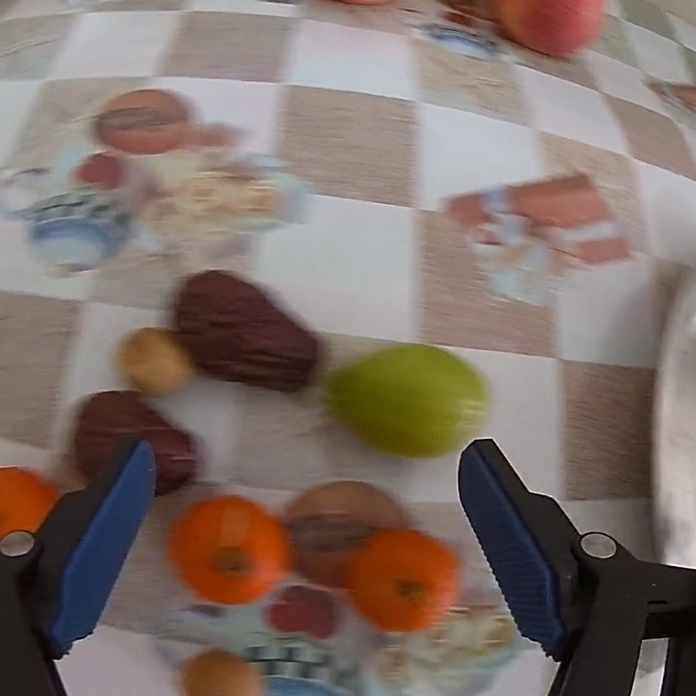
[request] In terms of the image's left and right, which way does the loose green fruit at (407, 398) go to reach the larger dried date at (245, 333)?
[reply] Left
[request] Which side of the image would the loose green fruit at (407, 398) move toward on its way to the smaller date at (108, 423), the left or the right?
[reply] Left
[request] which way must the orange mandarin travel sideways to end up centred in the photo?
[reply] Right
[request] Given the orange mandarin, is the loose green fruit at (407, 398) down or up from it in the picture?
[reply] Up
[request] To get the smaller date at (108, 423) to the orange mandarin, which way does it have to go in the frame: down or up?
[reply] Down
